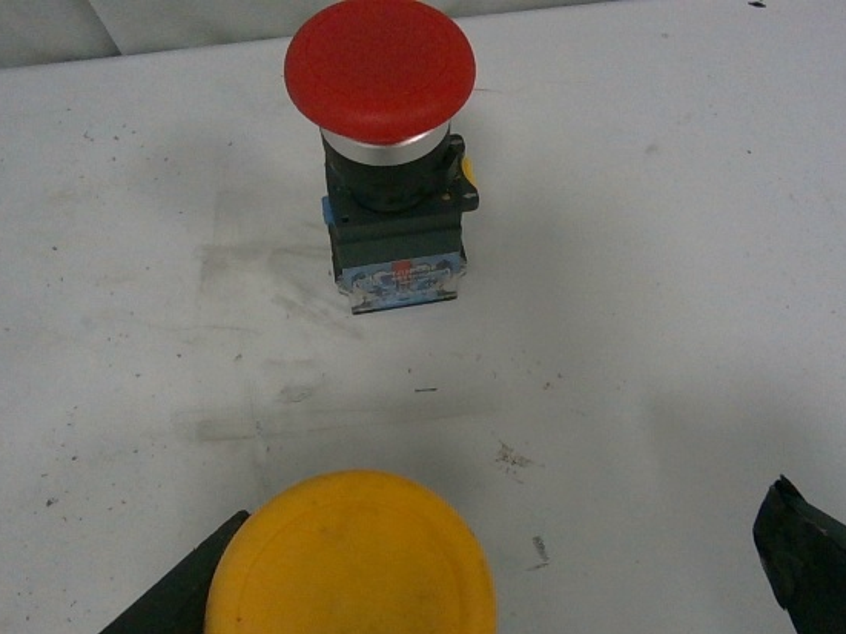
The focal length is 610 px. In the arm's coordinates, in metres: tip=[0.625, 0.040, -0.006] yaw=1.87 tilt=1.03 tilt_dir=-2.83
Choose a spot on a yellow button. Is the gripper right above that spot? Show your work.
Yellow button: at (350, 604)
Going straight down, the gripper lands at: (467, 582)
Offset right in the image ≈ -0.018 m
Offset up in the image ≈ -0.017 m
Image right, in the arm's axes = (cos(yaw), sin(yaw)) = (cos(1.87), sin(1.87)) = (-0.295, 0.956)
Image up, in the arm's axes = (-sin(yaw), cos(yaw)) = (-0.956, -0.295)
Move = offset right * image right + offset up * image up = -0.018 * (-0.295, 0.956) + (-0.017) * (-0.956, -0.295) = (0.022, -0.012) m
Goal = tip + move = (0.625, 0.040) + (0.022, -0.012) = (0.647, 0.028) m
Length of the move = sqrt(0.022^2 + (-0.012)^2) = 0.025 m
Lined up (within 0.02 m)? 0.025 >= 0.02, so no
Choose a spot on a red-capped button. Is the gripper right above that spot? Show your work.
Red-capped button: at (381, 69)
Going straight down, the gripper lands at: (467, 582)
Offset right in the image ≈ -0.020 m
Offset up in the image ≈ 0.082 m
Image right, in the arm's axes = (cos(yaw), sin(yaw)) = (cos(1.87), sin(1.87)) = (-0.295, 0.956)
Image up, in the arm's axes = (-sin(yaw), cos(yaw)) = (-0.956, -0.295)
Move = offset right * image right + offset up * image up = -0.020 * (-0.295, 0.956) + 0.082 * (-0.956, -0.295) = (-0.072, -0.043) m
Goal = tip + move = (0.625, 0.040) + (-0.072, -0.043) = (0.553, -0.003) m
Length of the move = sqrt((-0.072)^2 + (-0.043)^2) = 0.084 m
Lined up (within 0.02 m)? 0.084 >= 0.02, so no
